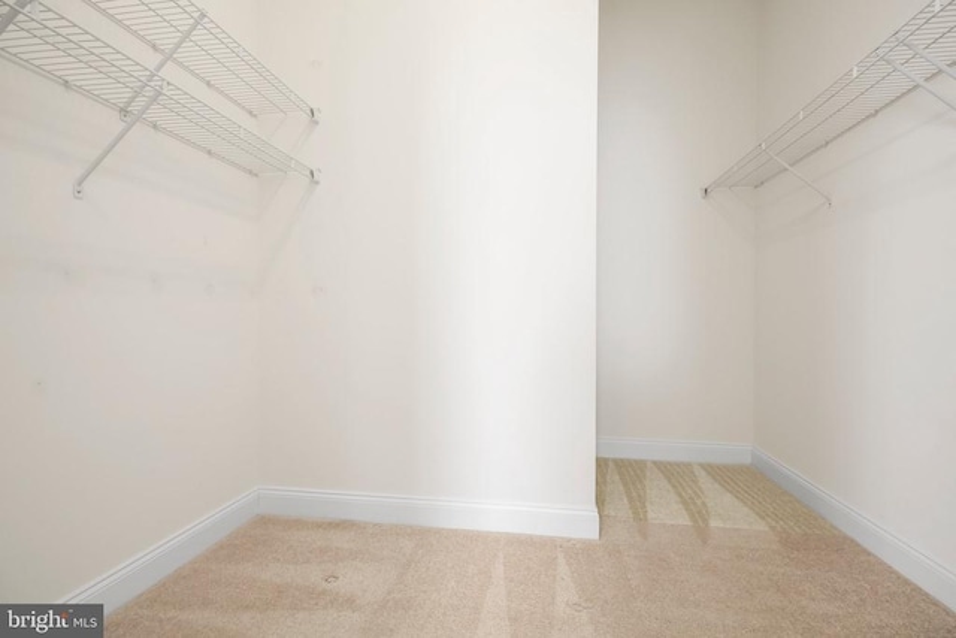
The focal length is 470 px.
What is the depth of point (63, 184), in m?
1.285
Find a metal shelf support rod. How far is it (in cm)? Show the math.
Position in the image: (115, 142)
Edge pixels: (73, 196), (162, 87)
Apparent span = sqrt((162 - 73)**2 + (196 - 87)**2) = 141 px
True span ~ 39.0 cm
Depth = focal length * true span / apparent span = 470 * 39.0 / 141 = 130.0 cm
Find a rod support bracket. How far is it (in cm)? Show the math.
Position in the image: (796, 174)
Edge pixels: (761, 145), (832, 203)
Apparent span = sqrt((832 - 761)**2 + (203 - 145)**2) = 92 px
True span ~ 38.0 cm
Depth = focal length * true span / apparent span = 470 * 38.0 / 92 = 194.1 cm
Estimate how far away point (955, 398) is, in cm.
143.6
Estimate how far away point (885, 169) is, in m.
1.665
